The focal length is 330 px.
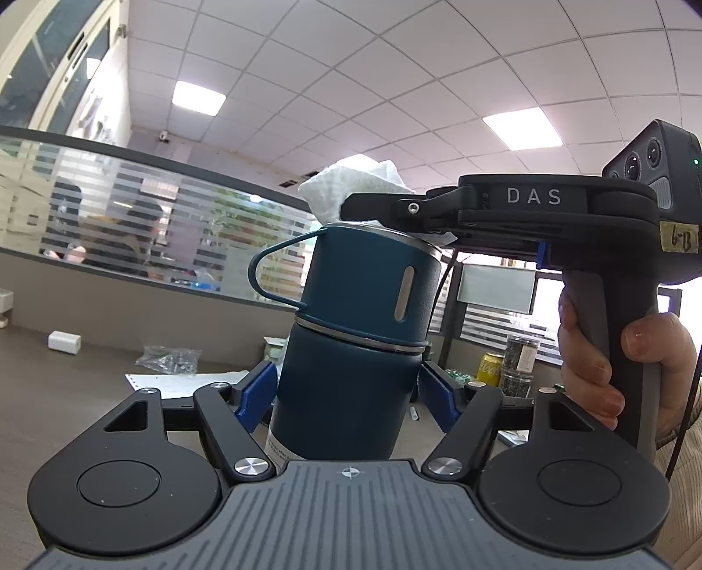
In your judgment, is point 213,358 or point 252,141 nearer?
point 213,358

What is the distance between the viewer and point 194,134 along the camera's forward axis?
3.79m

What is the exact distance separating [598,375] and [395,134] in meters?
3.41

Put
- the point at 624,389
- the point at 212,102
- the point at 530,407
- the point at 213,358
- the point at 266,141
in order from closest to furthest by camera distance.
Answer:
1. the point at 530,407
2. the point at 624,389
3. the point at 213,358
4. the point at 212,102
5. the point at 266,141

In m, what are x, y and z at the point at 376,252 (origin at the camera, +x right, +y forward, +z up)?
(0.010, 0.124, 0.016)

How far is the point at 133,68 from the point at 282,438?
369.0 centimetres

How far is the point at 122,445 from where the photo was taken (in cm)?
5.7

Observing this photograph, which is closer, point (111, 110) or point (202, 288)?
point (202, 288)

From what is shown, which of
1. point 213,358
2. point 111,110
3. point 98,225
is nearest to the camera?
point 98,225

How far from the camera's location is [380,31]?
1.63 m

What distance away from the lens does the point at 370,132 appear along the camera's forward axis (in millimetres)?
3132

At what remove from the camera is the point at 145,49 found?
184.2 cm

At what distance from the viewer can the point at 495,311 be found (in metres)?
0.84

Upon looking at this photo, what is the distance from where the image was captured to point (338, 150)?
12.363 feet

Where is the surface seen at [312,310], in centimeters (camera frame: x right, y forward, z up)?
(-1.6, 13.2, -0.7)

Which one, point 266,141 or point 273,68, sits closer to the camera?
point 273,68

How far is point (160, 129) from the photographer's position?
11.886ft

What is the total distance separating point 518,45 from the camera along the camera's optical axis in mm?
1395

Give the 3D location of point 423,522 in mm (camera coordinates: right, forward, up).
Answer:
(12, 45, -38)

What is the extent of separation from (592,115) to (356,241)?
2.77 metres

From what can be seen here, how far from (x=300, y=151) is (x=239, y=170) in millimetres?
1255

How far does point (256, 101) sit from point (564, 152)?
3.04m

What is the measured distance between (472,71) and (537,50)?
54.0cm
